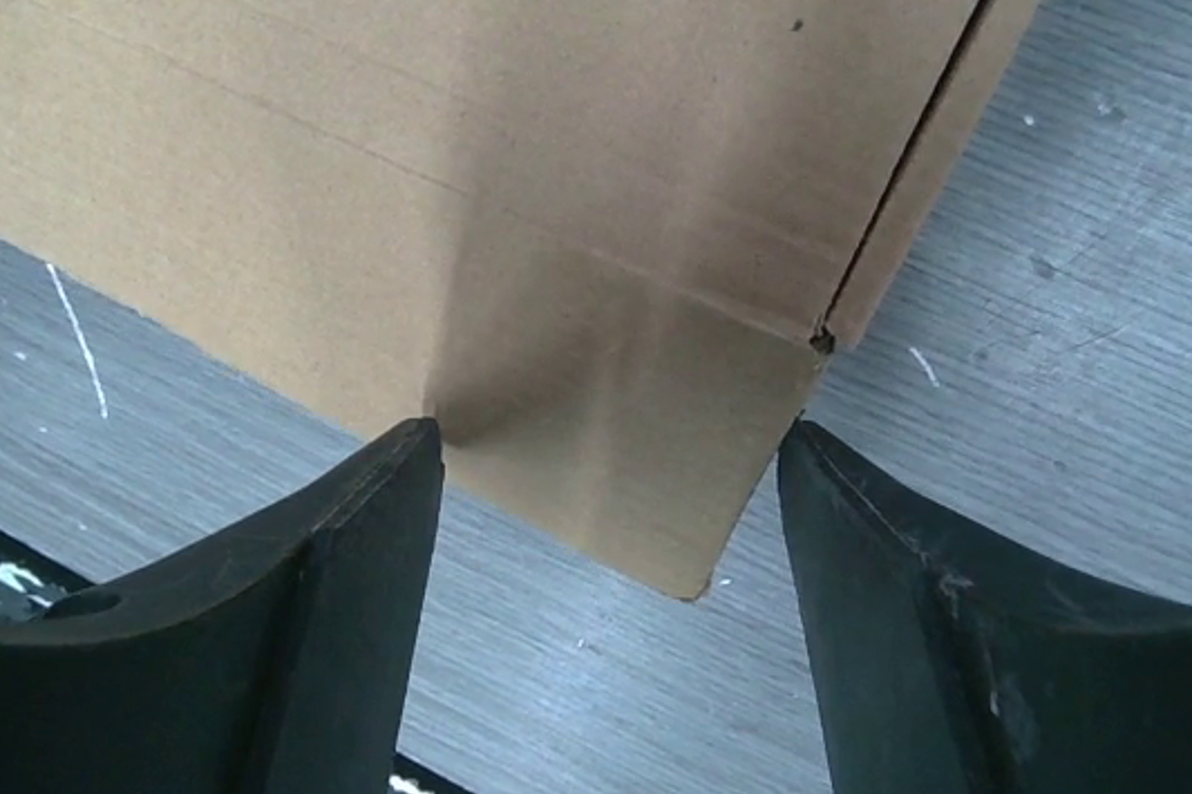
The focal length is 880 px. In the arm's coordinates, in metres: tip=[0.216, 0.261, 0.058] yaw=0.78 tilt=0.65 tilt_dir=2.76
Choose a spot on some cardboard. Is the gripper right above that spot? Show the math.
Cardboard: pixel (533, 110)
Spot straight below the gripper: (601, 433)
Offset right in the picture: about -0.005 m
Offset up in the picture: about 0.054 m
Picture right, in the arm's axes = (cos(yaw), sin(yaw)) = (cos(0.78), sin(0.78)) = (0.711, 0.703)
Picture up, in the arm's axes = (-sin(yaw), cos(yaw)) = (-0.703, 0.711)
Move = offset right * picture right + offset up * picture up = -0.005 * (0.711, 0.703) + 0.054 * (-0.703, 0.711) = (-0.042, 0.035) m
Goal = tip + move = (0.216, 0.261) + (-0.042, 0.035) = (0.174, 0.296) m
Length of the move = sqrt((-0.042)^2 + 0.035^2) = 0.055 m
Lined up (within 0.02 m)? 0.055 >= 0.02, so no
